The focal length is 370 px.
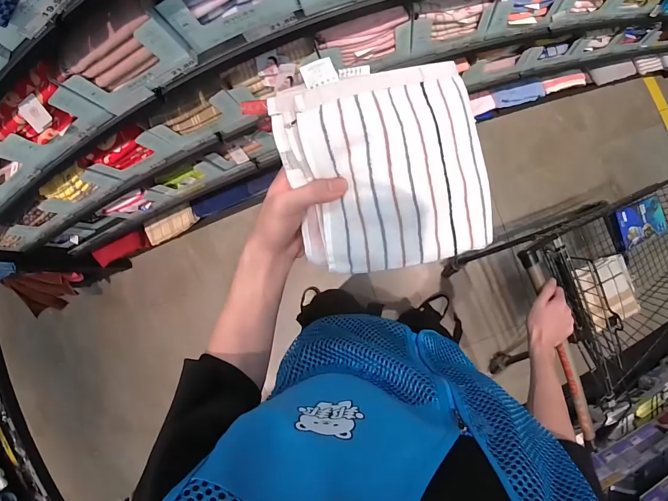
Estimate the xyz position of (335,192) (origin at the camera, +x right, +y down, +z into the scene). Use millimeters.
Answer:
(1, -51, 322)

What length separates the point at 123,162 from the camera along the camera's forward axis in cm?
80.4

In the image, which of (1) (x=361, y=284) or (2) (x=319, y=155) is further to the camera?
(1) (x=361, y=284)

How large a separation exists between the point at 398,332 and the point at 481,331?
99.6 centimetres

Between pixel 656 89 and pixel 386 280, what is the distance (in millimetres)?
1822

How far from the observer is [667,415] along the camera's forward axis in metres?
0.82

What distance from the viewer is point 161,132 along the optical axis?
75.6cm

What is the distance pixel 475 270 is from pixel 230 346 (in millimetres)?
1267

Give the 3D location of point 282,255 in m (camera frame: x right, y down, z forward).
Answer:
(-0.052, 0.005, 0.371)

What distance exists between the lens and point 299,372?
0.48 metres

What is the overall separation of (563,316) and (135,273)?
1872 millimetres

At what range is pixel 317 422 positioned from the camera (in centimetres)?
26.4

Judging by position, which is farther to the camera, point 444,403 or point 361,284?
point 361,284

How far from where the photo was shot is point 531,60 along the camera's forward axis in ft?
3.10

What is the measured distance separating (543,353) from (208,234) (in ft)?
5.09

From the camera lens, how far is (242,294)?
1.229ft

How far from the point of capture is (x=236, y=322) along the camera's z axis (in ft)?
1.25

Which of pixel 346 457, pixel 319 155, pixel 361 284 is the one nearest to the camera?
pixel 346 457

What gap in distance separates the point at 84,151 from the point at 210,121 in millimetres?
316

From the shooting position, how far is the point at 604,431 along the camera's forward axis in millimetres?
553

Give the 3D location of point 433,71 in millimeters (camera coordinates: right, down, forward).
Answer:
(86, -159, 292)

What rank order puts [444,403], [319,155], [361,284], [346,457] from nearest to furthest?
[346,457]
[319,155]
[444,403]
[361,284]
